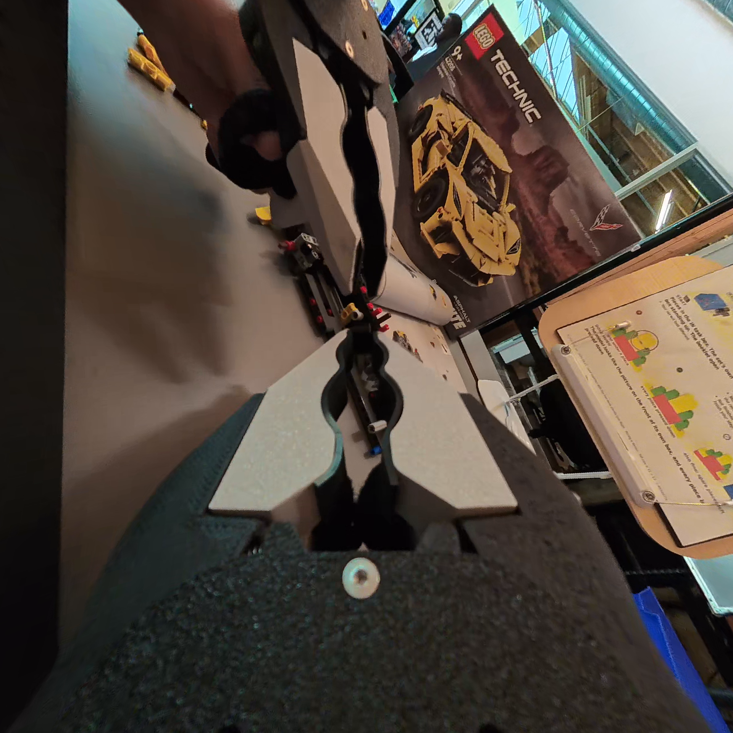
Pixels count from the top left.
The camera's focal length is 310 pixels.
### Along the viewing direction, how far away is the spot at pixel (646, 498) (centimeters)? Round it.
35

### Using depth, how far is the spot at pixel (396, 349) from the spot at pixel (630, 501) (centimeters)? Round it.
43

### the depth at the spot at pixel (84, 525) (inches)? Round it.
4

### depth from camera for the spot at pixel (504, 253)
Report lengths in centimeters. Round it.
45

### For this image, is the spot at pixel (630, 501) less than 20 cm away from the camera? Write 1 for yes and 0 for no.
0

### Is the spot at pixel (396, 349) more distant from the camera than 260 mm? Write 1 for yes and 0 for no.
0

